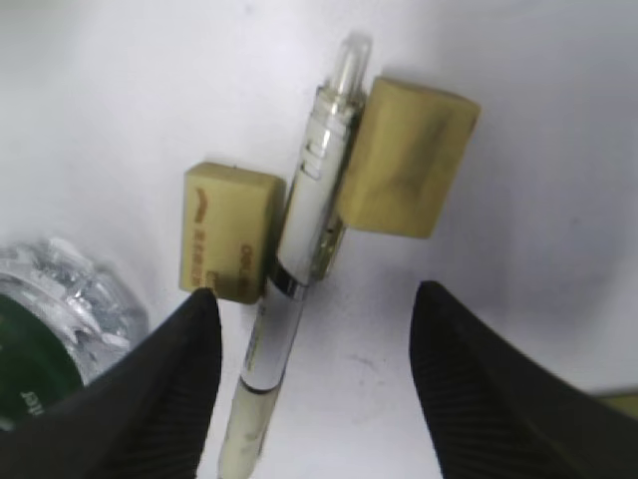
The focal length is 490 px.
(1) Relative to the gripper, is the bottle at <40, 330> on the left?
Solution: yep
